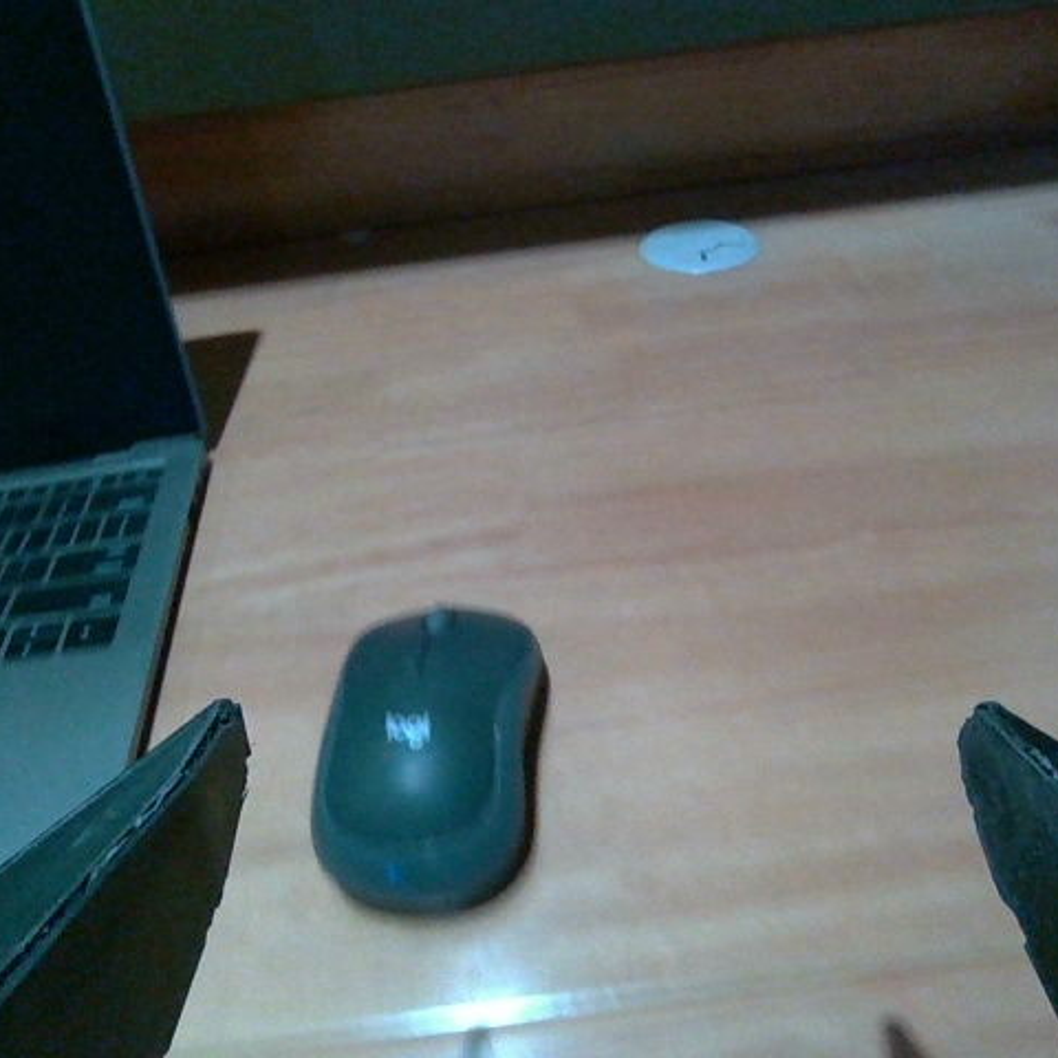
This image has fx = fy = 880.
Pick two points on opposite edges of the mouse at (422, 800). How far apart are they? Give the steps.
Real size ≈ 8.5 cm
Edge pixels: (410, 911), (445, 607)
Size in pixels = √((445 − 410)² + (911 − 607)²) = 306 px
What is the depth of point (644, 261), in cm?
50.7
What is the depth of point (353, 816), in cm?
21.6
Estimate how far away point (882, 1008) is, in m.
0.197
